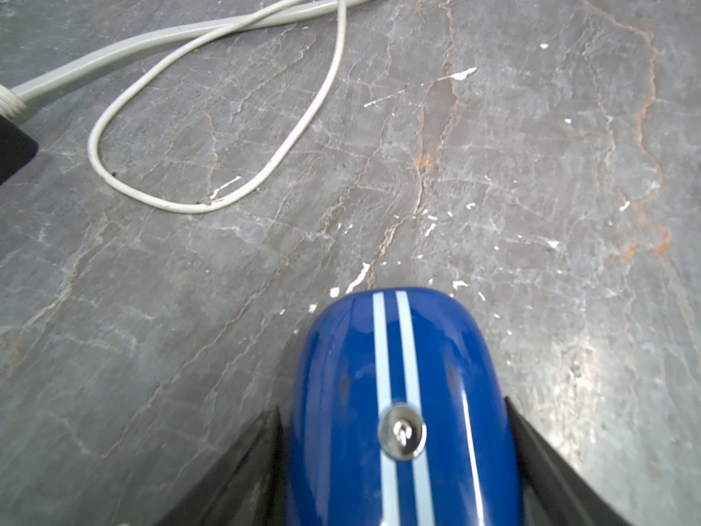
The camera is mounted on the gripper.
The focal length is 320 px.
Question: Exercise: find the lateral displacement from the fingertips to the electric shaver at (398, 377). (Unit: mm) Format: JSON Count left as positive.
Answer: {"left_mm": -2}

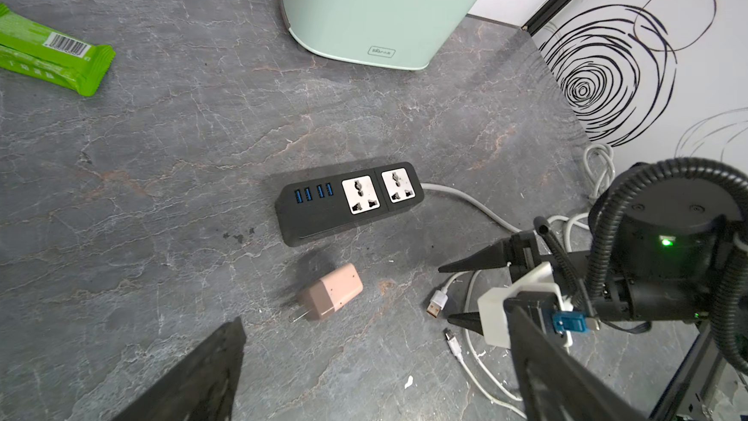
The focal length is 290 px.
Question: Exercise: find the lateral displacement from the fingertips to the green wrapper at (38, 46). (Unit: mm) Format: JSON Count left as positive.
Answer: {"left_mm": 269}

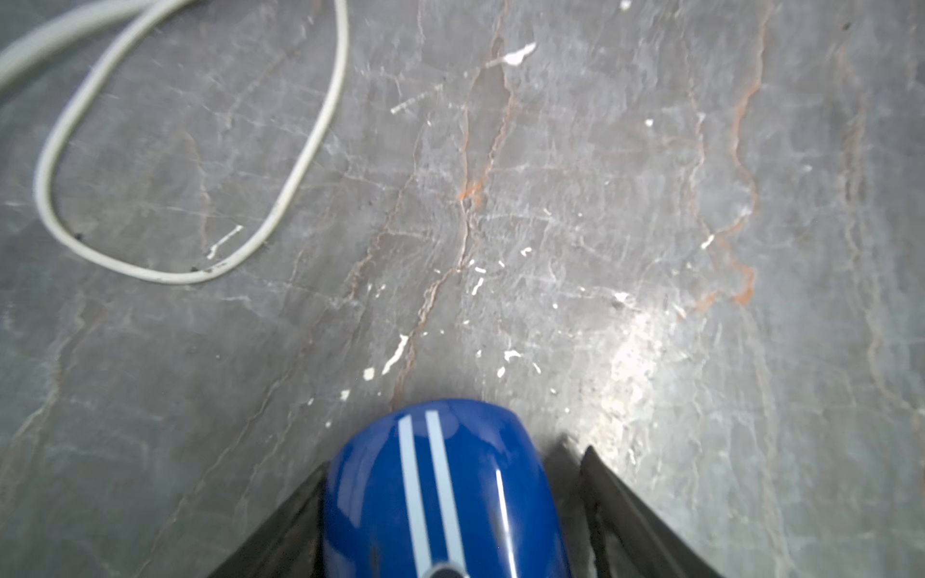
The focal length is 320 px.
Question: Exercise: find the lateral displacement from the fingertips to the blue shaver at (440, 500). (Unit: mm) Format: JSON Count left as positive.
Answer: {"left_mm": 4}

